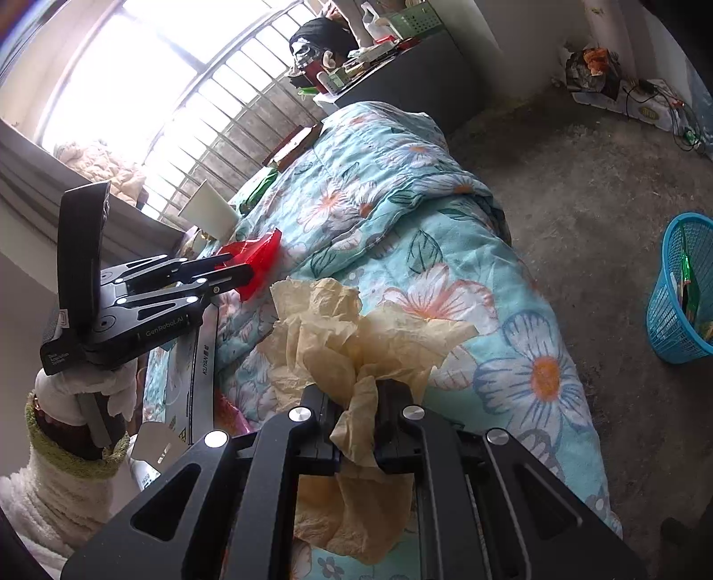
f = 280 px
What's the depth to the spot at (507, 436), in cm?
Approx. 6.2 centimeters
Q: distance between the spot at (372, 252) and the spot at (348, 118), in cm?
Approx. 25.3 centimeters
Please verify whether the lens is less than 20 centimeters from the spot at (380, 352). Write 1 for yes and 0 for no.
1
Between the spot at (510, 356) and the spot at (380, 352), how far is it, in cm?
Approx. 6.0 centimeters
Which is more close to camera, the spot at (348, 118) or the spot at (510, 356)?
The spot at (510, 356)
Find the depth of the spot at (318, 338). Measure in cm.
Approx. 8.7 centimeters
